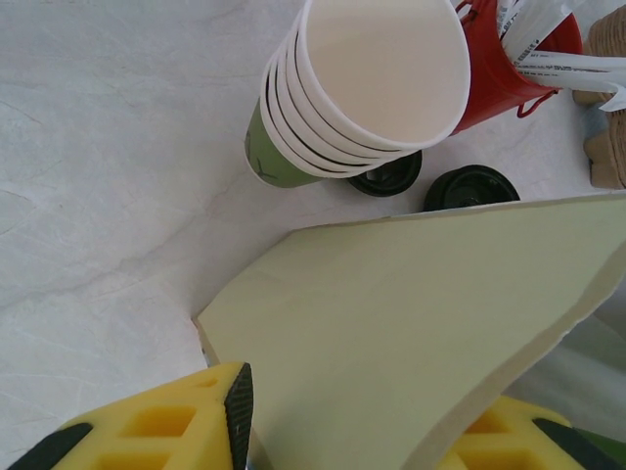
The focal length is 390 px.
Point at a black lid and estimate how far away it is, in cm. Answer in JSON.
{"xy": [474, 185], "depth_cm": 36.2}
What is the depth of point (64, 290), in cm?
26.4
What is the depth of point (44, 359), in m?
0.26
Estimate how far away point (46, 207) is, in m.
0.26
